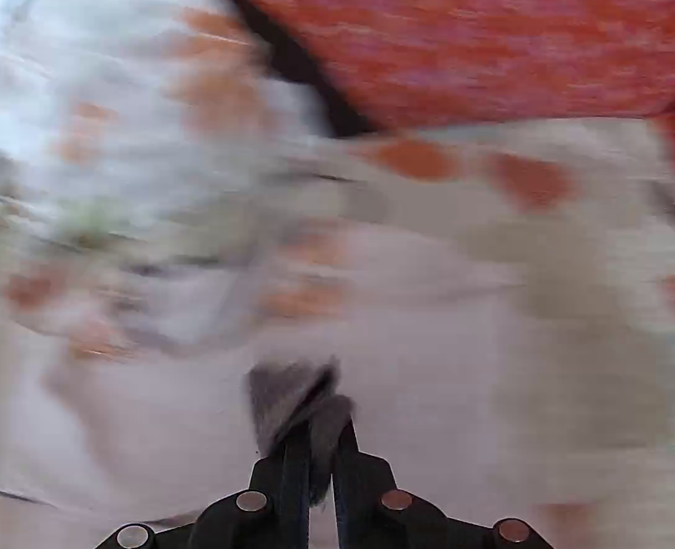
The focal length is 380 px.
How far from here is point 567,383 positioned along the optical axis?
20.4 centimetres

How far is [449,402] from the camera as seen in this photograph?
201 millimetres

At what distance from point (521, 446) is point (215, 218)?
31.7 cm

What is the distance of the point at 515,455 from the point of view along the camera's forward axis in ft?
0.582

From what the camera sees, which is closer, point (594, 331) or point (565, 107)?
point (594, 331)

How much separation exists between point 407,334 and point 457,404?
0.173 ft

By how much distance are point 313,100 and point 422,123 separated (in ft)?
0.411

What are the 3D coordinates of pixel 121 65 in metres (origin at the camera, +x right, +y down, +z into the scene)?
(-0.203, -0.214, 0.293)

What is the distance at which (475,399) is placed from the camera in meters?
0.200

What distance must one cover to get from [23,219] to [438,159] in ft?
1.669

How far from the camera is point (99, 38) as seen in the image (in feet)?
0.906

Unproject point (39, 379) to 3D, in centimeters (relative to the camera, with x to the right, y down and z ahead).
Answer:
(-29.3, 9.3, 28.5)

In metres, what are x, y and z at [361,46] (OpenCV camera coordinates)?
(0.030, -0.254, 0.374)

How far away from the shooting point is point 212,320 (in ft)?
0.925

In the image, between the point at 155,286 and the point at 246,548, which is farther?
the point at 155,286

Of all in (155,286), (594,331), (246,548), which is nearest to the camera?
(246,548)

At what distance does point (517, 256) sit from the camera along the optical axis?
0.265 meters

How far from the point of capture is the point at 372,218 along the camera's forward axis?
0.311 m

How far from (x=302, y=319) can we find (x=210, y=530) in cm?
19.3

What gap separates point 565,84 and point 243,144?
38.8 centimetres

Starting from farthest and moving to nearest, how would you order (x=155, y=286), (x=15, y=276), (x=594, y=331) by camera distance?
1. (x=15, y=276)
2. (x=155, y=286)
3. (x=594, y=331)

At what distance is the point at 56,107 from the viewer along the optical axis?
321 mm

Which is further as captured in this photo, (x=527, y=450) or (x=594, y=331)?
(x=594, y=331)
